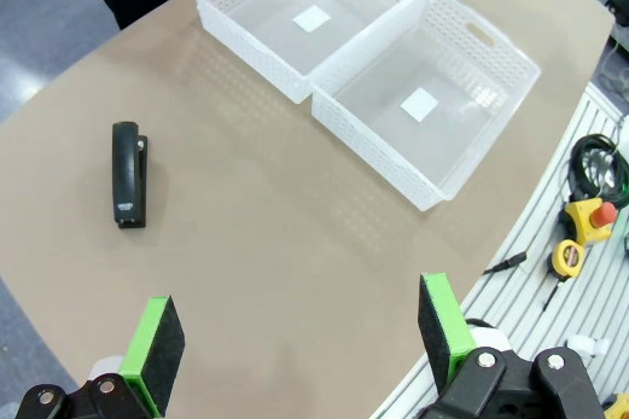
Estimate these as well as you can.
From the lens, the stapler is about 47.0 cm away.
